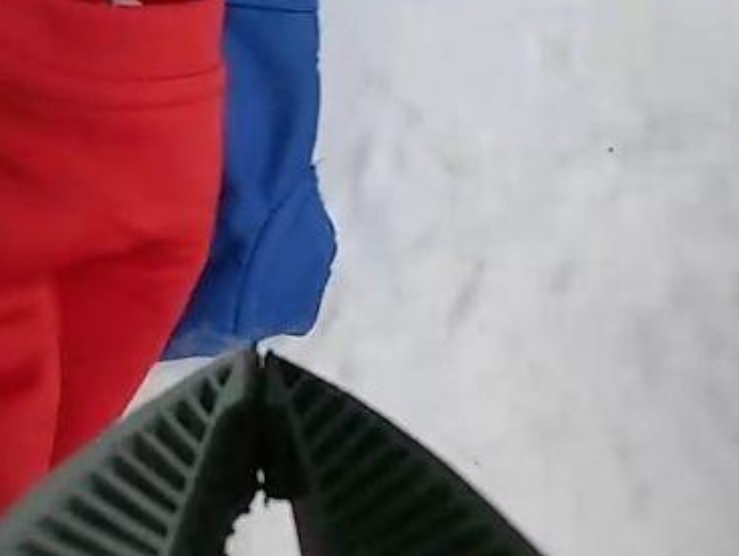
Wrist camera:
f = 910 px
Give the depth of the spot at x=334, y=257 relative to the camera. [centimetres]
approx. 28.2 cm
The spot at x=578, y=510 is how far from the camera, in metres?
approx. 0.295 m
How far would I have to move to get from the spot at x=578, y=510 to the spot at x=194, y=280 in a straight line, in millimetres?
approx. 139 mm
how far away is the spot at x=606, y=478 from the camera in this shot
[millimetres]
approx. 295 mm
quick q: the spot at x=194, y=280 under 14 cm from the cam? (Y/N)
N
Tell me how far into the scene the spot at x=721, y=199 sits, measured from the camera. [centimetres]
approx. 29.0 cm
